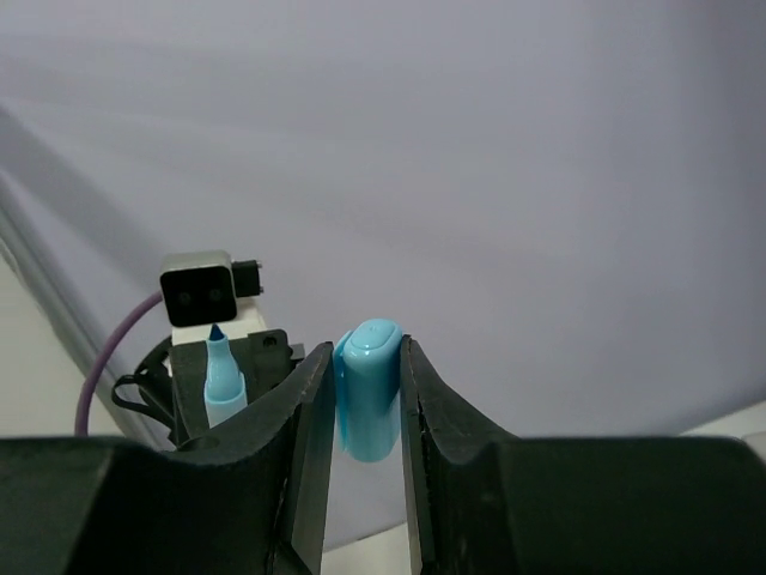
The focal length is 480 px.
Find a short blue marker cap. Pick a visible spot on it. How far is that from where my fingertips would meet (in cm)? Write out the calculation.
Where the fingertips would meet: pixel (368, 352), depth: about 14.9 cm
Short blue marker cap: pixel (365, 358), depth: about 13.3 cm
Forward = object depth - fingertip depth = 13.3 - 14.9 = -1.6 cm
Right of the fingertips: about 0.0 cm
Down from the fingertips: about 0.0 cm
Straight-line distance = sqrt(forward^2 + right^2 + down^2) = sqrt((-1.6)^2 + 0.0^2 + 0.0^2) = 1.6 cm
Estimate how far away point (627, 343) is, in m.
0.671
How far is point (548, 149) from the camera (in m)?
0.611
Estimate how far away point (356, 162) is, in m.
0.624
